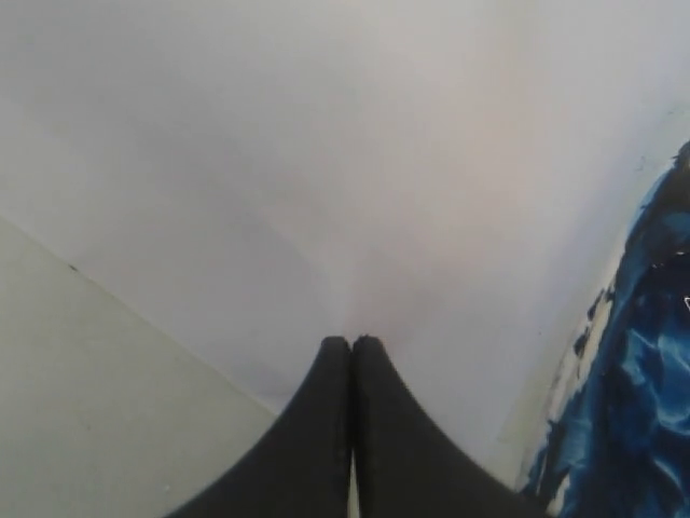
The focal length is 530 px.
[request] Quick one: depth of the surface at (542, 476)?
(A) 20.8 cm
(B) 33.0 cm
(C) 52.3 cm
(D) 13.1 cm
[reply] D
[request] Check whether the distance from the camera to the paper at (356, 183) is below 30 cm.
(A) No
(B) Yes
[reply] B
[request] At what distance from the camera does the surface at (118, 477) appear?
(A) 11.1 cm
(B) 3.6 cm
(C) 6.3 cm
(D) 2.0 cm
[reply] A
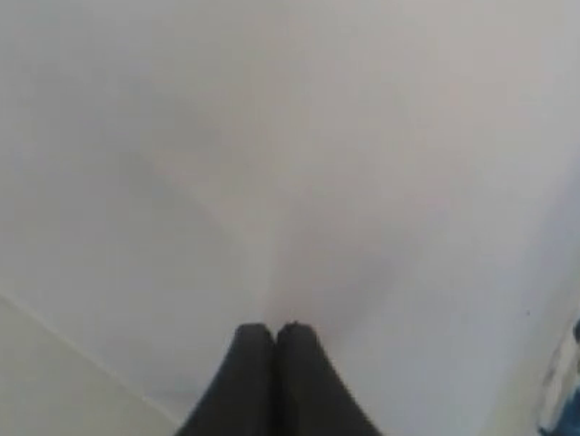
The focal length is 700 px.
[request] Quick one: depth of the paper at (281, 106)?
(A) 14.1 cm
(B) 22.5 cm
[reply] A
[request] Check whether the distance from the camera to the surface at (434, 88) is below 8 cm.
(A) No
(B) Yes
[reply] A
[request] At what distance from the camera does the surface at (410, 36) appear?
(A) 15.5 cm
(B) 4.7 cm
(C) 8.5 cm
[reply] A
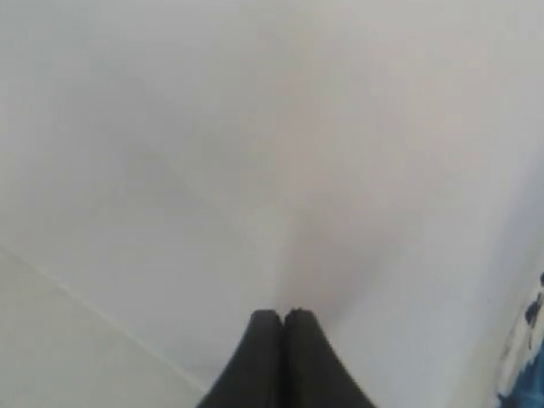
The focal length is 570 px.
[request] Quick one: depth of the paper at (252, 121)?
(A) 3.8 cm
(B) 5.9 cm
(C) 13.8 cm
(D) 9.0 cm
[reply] C
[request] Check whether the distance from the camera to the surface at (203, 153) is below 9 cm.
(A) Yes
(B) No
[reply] B
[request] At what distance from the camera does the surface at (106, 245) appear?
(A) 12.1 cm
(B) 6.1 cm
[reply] A
